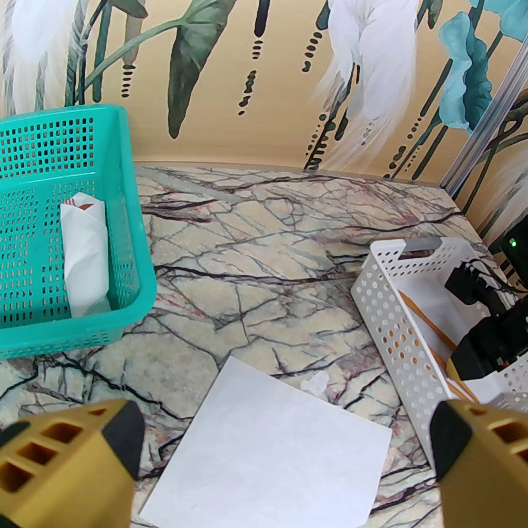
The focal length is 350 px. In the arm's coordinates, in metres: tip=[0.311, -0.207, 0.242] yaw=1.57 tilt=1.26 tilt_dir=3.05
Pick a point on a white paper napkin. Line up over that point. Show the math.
White paper napkin: pixel (267, 455)
Spot straight below the gripper: (202, 479)
Error right in the image ≈ 0.060 m
Error up in the image ≈ 0.029 m
Image right, in the arm's axes = (cos(yaw), sin(yaw)) = (cos(1.57), sin(1.57)) = (0.001, 1.000)
Image up, in the arm's axes = (-sin(yaw), cos(yaw)) = (-1.000, 0.001)
Move = error right · image right + error up · image up = 0.060 · (0.001, 1.000) + 0.029 · (-1.000, 0.001) = (-0.029, 0.060) m
Goal = tip + move = (0.311, -0.207) + (-0.029, 0.060) = (0.282, -0.147) m
Length of the move = √((-0.029)² + 0.060²) = 0.067 m
Lined up before the move (within 0.02 m)? 0.067 ≥ 0.02, so no
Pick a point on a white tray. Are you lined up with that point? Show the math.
White tray: pixel (402, 338)
Spot straight below the gripper: (202, 479)
Error right in the image ≈ 0.197 m
Error up in the image ≈ 0.145 m
Image right, in the arm's axes = (cos(yaw), sin(yaw)) = (cos(1.57), sin(1.57)) = (0.001, 1.000)
Image up, in the arm's axes = (-sin(yaw), cos(yaw)) = (-1.000, 0.001)
Move = error right · image right + error up · image up = 0.197 · (0.001, 1.000) + 0.145 · (-1.000, 0.001) = (-0.145, 0.197) m
Goal = tip + move = (0.311, -0.207) + (-0.145, 0.197) = (0.166, -0.010) m
Length of the move = √((-0.145)² + 0.197²) = 0.245 m
Lined up (within 0.02 m)? 0.245 ≥ 0.02, so no
